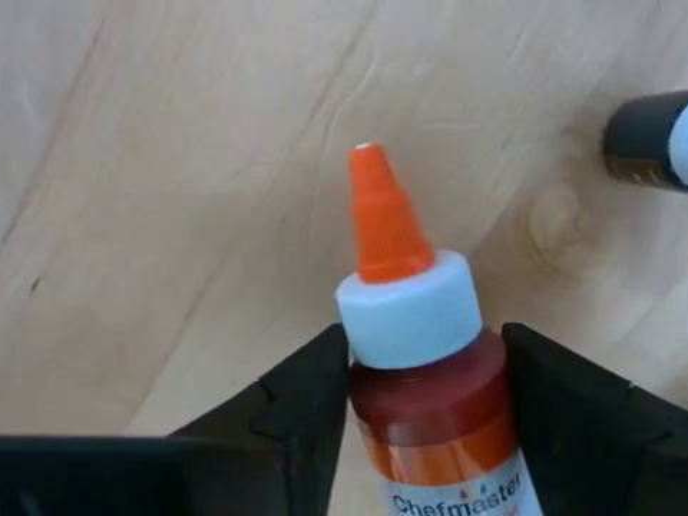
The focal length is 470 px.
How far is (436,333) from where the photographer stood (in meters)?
0.083

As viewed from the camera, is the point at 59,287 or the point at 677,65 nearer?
the point at 677,65

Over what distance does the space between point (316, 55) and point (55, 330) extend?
0.303 ft

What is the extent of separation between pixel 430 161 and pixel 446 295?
0.035m

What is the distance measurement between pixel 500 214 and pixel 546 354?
3.6 cm

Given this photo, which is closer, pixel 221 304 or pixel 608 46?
pixel 608 46

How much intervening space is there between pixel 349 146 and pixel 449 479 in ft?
0.231

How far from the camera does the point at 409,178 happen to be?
104 millimetres

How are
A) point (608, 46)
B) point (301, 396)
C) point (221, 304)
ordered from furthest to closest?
point (221, 304) > point (608, 46) > point (301, 396)

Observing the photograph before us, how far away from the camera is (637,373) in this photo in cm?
11.4

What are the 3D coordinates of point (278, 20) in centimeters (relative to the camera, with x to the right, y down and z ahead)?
(-1.3, -4.9, 9.7)

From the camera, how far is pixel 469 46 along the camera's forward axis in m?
0.096

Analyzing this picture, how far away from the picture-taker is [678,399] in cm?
11.5

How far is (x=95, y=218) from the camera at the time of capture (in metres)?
0.111

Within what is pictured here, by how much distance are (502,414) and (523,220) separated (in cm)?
4.5

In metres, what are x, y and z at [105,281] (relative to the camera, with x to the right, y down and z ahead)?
(-0.058, 0.006, 0.115)

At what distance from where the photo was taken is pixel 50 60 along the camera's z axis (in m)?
0.102

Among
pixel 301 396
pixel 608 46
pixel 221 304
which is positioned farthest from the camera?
pixel 221 304

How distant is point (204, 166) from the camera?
106mm

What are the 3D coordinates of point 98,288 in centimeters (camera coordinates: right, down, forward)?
(-6.0, 0.7, 11.5)

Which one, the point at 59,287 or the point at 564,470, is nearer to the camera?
the point at 564,470

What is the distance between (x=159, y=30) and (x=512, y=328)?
9.8cm

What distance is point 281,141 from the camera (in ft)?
0.340
